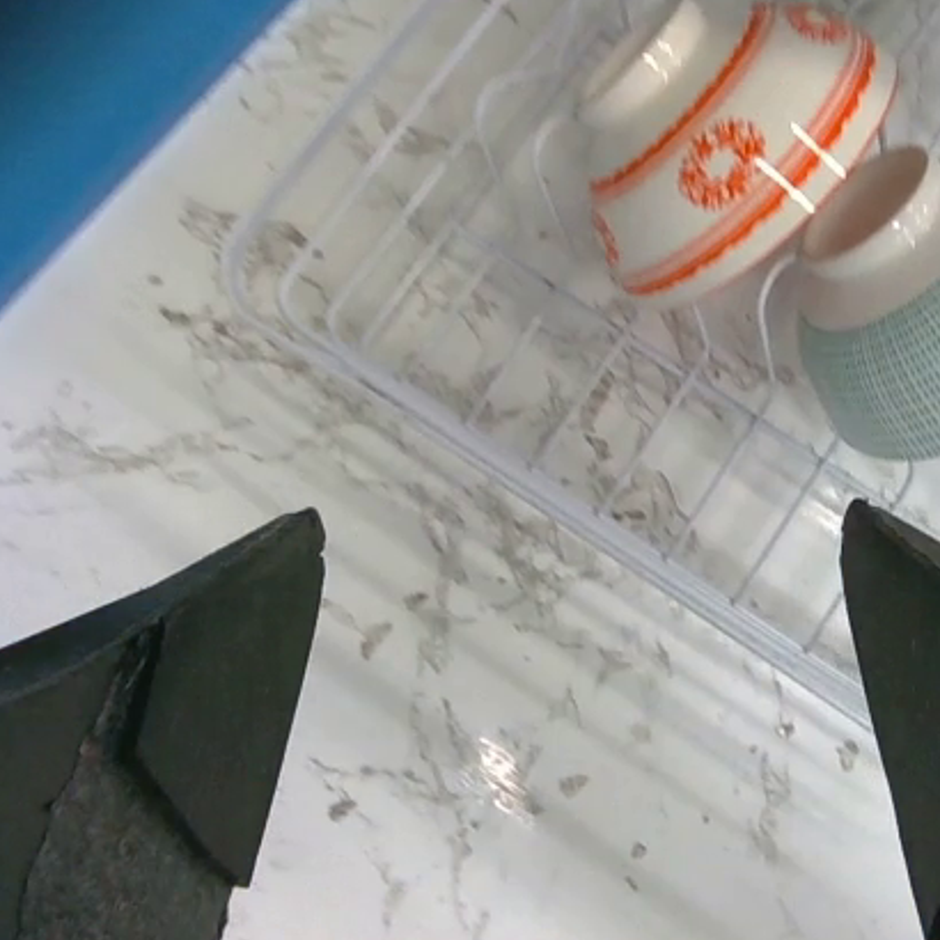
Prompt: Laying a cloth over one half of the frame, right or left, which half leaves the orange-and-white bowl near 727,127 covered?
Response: Right.

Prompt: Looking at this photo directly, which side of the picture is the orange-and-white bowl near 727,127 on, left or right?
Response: Right.

